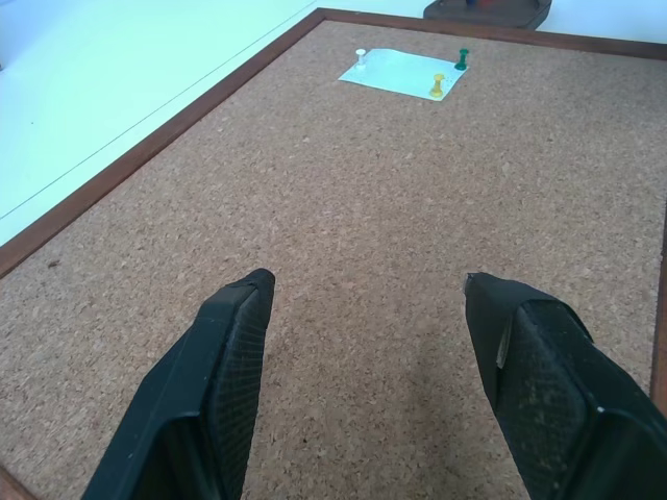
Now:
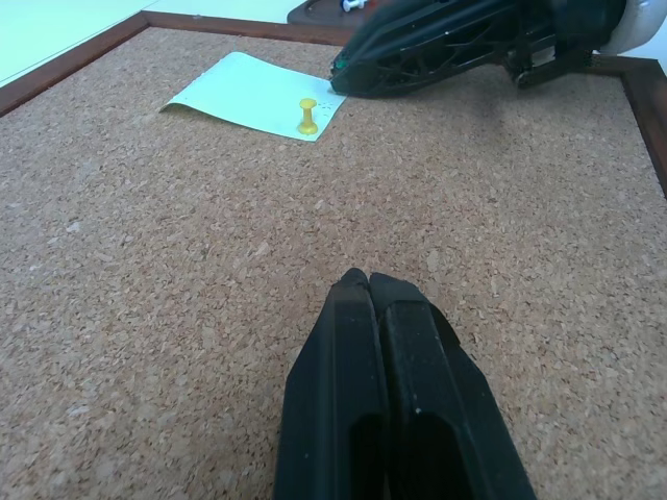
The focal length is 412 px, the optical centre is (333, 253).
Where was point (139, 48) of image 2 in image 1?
[320, 36]
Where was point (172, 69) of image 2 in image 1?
[345, 51]
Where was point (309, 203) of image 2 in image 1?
[436, 135]
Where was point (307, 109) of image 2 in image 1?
[438, 81]
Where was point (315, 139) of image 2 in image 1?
[440, 99]
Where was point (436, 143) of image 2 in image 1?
[520, 105]
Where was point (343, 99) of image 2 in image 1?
[460, 75]
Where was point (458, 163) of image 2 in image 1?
[532, 117]
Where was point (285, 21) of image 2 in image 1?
[421, 16]
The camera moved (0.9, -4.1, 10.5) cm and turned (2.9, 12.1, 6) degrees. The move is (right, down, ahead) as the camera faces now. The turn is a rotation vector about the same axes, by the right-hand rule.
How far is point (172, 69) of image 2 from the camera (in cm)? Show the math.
Same point in image 1: (345, 51)
Lens distortion: small
Corrected for the turn = (345, 51) rotated by (-2.9, -12.1, -6) degrees = (238, 77)
Disparity in x = 238 − 172 = 66 px
Pixels from centre = 238 − 333 = -95 px
Depth = (focal length × move right − pixels from centre × move ahead) ÷ disparity = (412 × 0.9 − (-95) × 10.5) ÷ 66 = (370.8 − (-997.5)) ÷ 66 = 1368.3 ÷ 66 = 20.7 cm
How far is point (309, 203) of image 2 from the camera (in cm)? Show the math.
Same point in image 1: (436, 135)
Lens distortion: small
Corrected for the turn = (436, 135) rotated by (-2.9, -12.1, -6) degrees = (335, 155)
Disparity in y = 155 − 203 = -48 px
Pixels from centre = 155 − 253 = -98 px
Depth = (focal length × move down − pixels from centre × move ahead) ÷ disparity = (412 × (-4.1) − (-98) × 10.5) ÷ (-48) = (-1689.2 − (-1029)) ÷ (-48) = -660.2 ÷ (-48) = 13.8 cm
